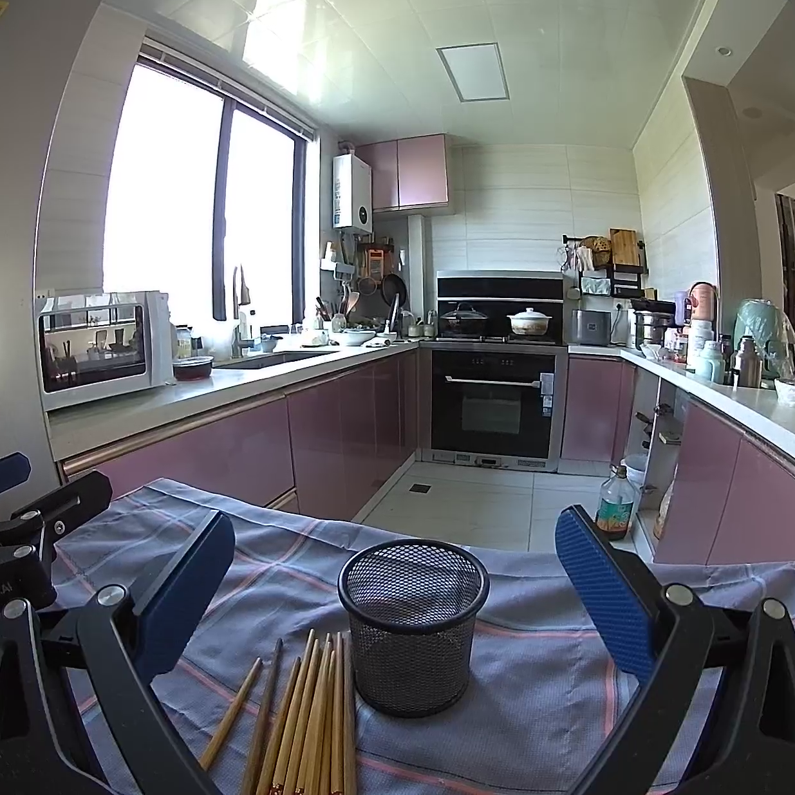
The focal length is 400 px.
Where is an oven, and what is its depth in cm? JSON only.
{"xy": [495, 398], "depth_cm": 233.4}
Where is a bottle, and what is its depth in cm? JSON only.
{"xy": [617, 491], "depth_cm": 149.9}
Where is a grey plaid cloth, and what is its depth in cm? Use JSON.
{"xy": [545, 697], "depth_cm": 20.2}
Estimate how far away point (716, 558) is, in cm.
69.0
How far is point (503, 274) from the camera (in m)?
2.558
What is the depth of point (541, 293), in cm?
248.3
